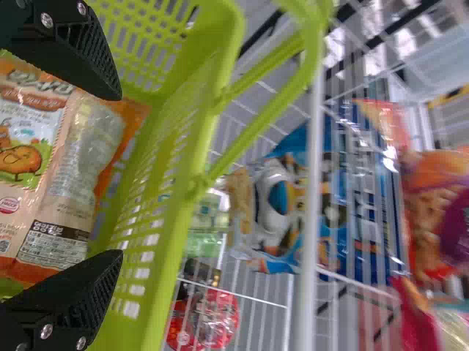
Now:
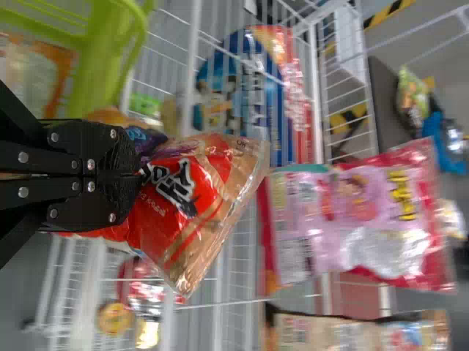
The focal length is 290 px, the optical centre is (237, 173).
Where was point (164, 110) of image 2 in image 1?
[233, 183]
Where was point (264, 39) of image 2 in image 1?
[372, 114]
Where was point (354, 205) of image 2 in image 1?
out of view
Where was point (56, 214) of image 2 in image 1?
on the gripper
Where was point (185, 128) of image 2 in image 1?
[312, 231]
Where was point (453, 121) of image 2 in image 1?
out of view
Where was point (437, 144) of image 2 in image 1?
out of view
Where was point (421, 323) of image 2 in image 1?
out of view
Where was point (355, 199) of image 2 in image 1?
out of view
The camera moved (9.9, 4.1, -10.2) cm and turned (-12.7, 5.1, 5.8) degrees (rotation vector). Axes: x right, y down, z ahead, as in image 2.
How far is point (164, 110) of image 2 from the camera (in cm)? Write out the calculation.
Same point in image 1: (233, 183)
Lens distortion: small
With the camera's turn undone = (233, 183) rotated by (12.7, -5.1, -5.8) degrees = (204, 120)
Disparity in x = 204 - 164 = 40 px
Pixels from centre = 204 - 237 = -33 px
Depth = (focal length × move right - pixels from centre × move ahead) / disparity = (290 × 9.9 - (-33) × (-10.2)) / 40 = (2871 - 336.6) / 40 = 2534.4 / 40 = 63.4 cm
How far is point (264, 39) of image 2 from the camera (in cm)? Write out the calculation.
Same point in image 1: (372, 114)
Lens distortion: small
With the camera's turn undone = (372, 114) rotated by (12.7, -5.1, -5.8) degrees = (341, 33)
Disparity in x = 341 - 264 = 77 px
Pixels from centre = 341 - 237 = 104 px
Depth = (focal length × move right - pixels from centre × move ahead) / disparity = (290 × 9.9 - 104 × (-10.2)) / 77 = (2871 - (-1060.8)) / 77 = 3931.8 / 77 = 51.1 cm
